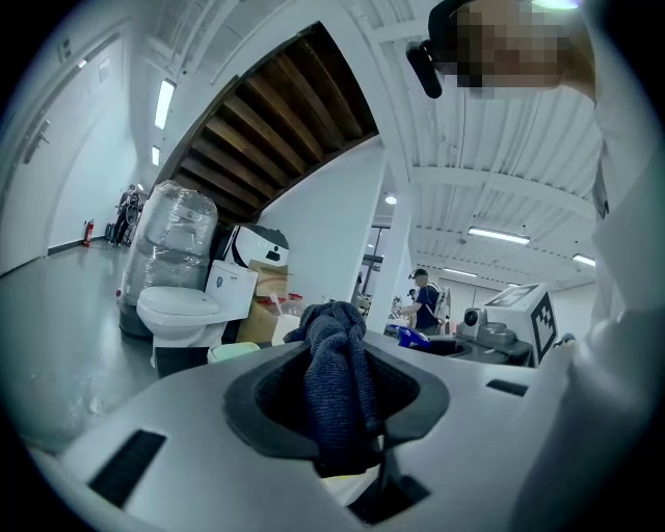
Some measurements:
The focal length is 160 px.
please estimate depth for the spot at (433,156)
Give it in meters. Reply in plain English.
Looks like 1.52 m.
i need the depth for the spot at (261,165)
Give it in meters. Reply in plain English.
Somewhere near 1.48 m.
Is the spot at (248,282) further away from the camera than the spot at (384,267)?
No.
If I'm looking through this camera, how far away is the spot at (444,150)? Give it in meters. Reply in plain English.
Approximately 1.36 m.
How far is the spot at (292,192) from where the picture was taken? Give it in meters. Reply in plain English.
Somewhere near 1.92 m.
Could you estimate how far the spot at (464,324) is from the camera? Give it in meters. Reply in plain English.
Its depth is about 0.15 m.
